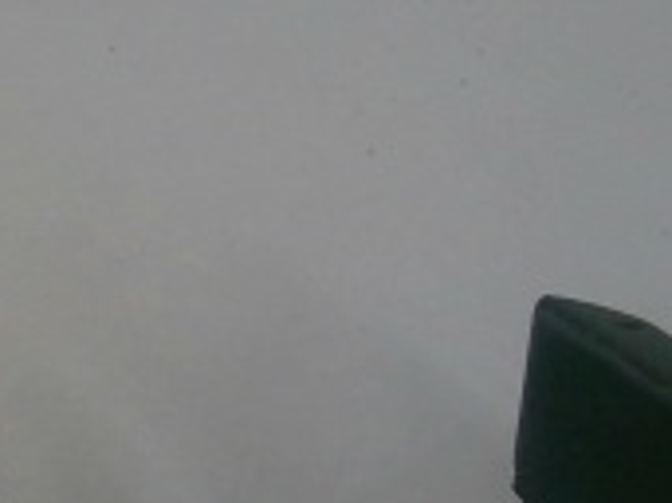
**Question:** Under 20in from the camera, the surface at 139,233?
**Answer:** yes

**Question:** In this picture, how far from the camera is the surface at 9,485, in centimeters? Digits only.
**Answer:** 13.3

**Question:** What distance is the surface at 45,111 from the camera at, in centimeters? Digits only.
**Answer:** 19.8

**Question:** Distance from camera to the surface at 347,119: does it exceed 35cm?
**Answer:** no

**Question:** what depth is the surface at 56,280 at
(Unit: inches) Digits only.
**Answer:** 6.4

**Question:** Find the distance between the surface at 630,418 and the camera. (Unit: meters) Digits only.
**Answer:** 0.086

